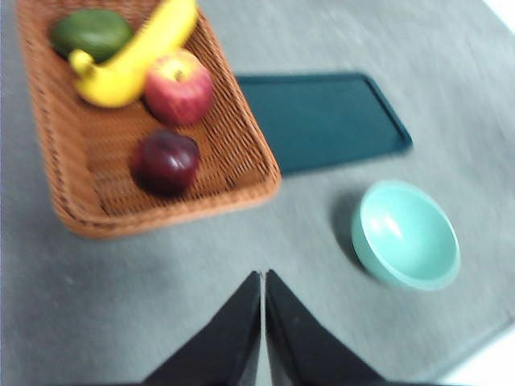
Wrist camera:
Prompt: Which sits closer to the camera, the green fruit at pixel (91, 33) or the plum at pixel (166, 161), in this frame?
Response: The plum.

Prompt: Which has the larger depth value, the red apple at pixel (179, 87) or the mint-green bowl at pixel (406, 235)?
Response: The mint-green bowl.

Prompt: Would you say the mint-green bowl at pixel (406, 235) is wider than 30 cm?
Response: No.

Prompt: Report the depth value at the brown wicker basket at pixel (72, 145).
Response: 329 mm.

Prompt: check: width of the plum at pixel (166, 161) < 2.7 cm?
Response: No.

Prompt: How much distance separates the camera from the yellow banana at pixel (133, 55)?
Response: 383 mm.

